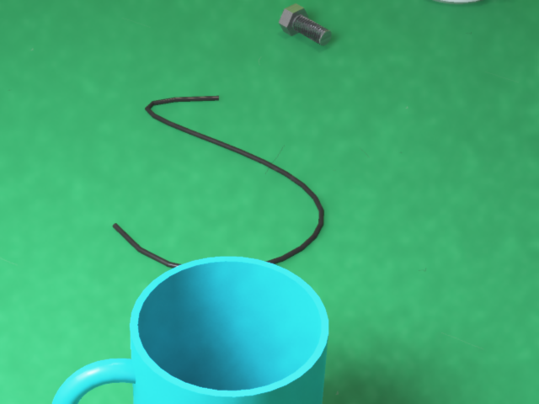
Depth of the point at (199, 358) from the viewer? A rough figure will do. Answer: I'd say 606 millimetres.
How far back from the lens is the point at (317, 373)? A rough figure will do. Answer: 534 millimetres.
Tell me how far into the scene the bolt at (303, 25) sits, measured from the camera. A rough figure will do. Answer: I'd estimate 899 millimetres.
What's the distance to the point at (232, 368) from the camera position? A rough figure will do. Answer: About 614 millimetres.
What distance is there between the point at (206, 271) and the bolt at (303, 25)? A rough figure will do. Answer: Straight line: 363 millimetres.
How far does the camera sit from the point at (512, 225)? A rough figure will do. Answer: Approximately 761 millimetres.
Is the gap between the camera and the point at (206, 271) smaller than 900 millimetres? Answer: yes
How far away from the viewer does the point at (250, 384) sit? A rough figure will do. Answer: Roughly 619 millimetres from the viewpoint.
